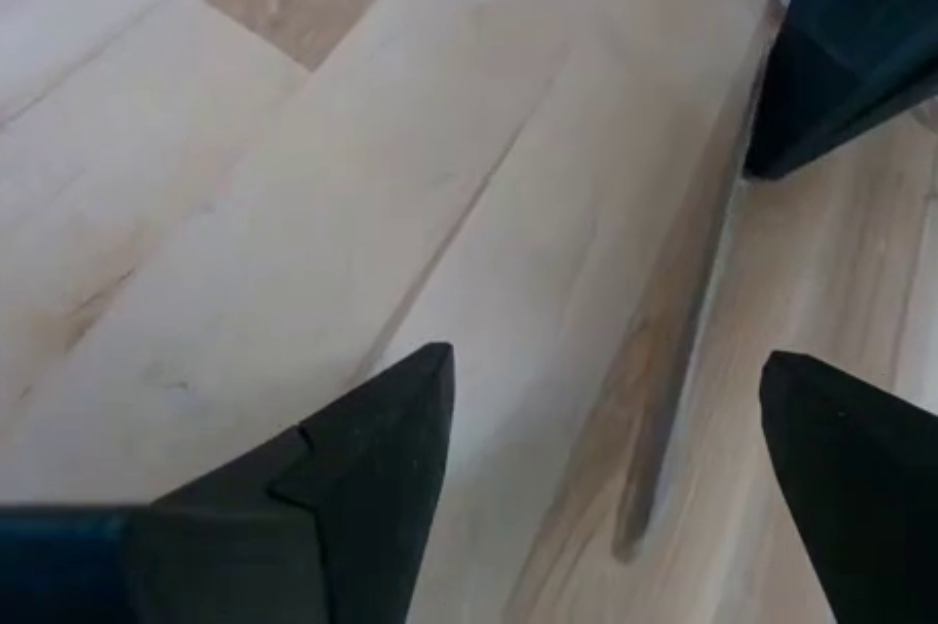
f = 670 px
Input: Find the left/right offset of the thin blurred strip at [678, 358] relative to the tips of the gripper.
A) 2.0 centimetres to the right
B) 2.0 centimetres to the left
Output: A
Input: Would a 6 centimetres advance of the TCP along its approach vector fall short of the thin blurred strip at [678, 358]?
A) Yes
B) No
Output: B
